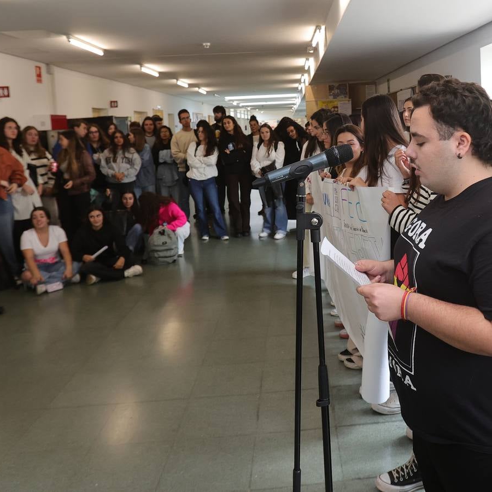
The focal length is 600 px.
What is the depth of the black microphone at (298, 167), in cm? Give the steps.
Edge pixels: (256, 186), (351, 148)
True size parallel to the image plane ≈ 33.6 cm
Apparent size = √((351 − 256)² + (186 − 148)²) = 102 px
Depth = focal length × true size / apparent size = 600 × 33.6 / 102 = 197.6 cm
